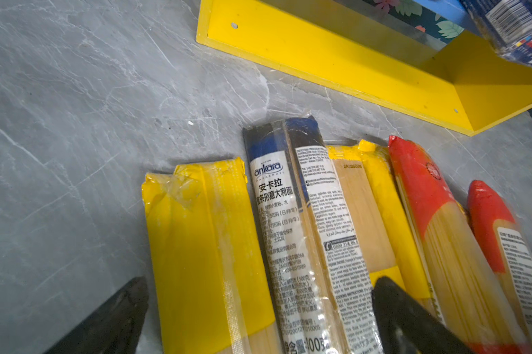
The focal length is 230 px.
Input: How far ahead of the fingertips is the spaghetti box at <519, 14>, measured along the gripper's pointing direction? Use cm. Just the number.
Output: 16.9
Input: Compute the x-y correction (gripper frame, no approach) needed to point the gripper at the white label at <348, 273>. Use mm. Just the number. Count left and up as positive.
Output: -72, -75
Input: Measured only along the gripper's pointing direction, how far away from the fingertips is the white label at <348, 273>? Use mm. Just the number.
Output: 67
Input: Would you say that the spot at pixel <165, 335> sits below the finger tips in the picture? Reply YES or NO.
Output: YES
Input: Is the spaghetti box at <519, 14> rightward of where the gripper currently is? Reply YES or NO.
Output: YES
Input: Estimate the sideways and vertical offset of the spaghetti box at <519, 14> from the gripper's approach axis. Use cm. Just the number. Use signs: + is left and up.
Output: -22.7, 10.2
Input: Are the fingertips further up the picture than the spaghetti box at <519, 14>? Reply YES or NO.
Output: NO
